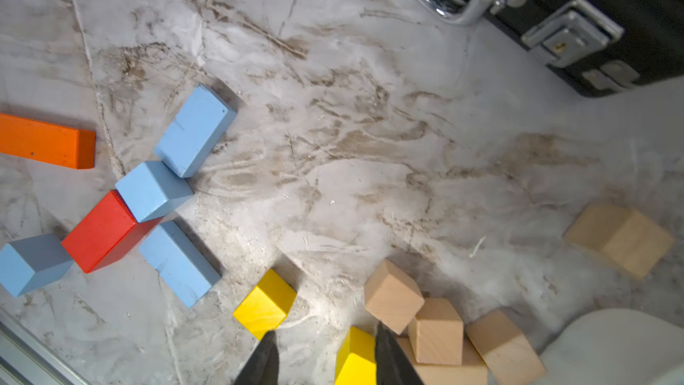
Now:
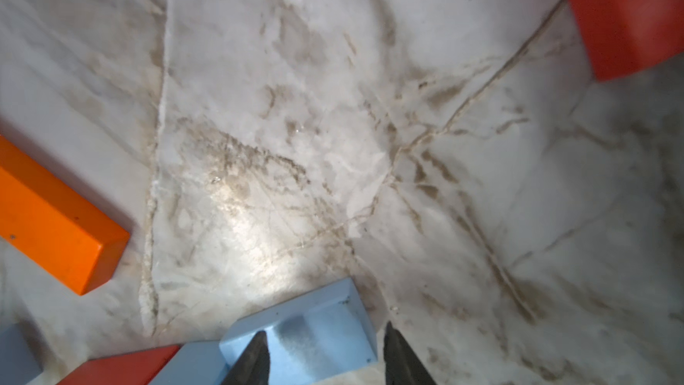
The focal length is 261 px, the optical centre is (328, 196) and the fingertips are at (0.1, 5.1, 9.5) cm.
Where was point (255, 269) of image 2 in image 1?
[164, 113]
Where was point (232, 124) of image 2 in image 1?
[123, 40]
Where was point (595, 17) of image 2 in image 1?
out of view
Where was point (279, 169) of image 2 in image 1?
[153, 50]
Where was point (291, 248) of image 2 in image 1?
[176, 89]
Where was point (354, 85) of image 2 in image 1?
out of view
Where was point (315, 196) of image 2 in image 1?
[175, 54]
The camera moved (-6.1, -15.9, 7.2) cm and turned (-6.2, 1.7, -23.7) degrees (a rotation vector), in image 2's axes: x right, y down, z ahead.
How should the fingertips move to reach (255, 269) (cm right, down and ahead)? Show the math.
Same point in image 1: (164, 113)
Lens distortion: small
Without the rotation = (164, 113) rotated by (6.2, -1.7, 23.7) degrees = (201, 13)
Parallax in y = 13 - 269 = -256 px
Pixels from centre = 13 - 196 = -183 px
Depth = (focal length * move down - pixels from centre * move ahead) / parallax = (261 * (-15.9) - (-183) * 7.2) / (-256) = (-4149.9 - (-1317.6)) / (-256) = -2832.3 / (-256) = 11.1 cm
Right of the camera: about -3.1 cm
Down from the camera: about 2.9 cm
Offset = (right, down, depth) - fingertips = (-3.1, 2.9, 11.1) - (0.1, 5.1, 9.5) = (-3.2, -2.2, 1.6) cm
Would closing now pinch that exact spot? no
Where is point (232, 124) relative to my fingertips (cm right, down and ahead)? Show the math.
Same point in image 1: (123, 40)
Lens distortion: small
Without the rotation = (123, 40) rotated by (6.2, -1.7, 23.7) degrees = (187, -87)
Parallax in y = -87 - 124 = -211 px
Pixels from centre = -87 - 196 = -283 px
Depth = (focal length * move down - pixels from centre * move ahead) / parallax = (261 * (-15.9) - (-283) * 7.2) / (-211) = (-4149.9 - (-2037.6)) / (-211) = -2112.3 / (-211) = 10.0 cm
Right of the camera: about -3.7 cm
Down from the camera: about -2.6 cm
Offset = (right, down, depth) - fingertips = (-3.7, -2.6, 10.0) - (0.1, 5.1, 9.5) = (-3.8, -7.7, 0.5) cm
Would closing now pinch that exact spot? no
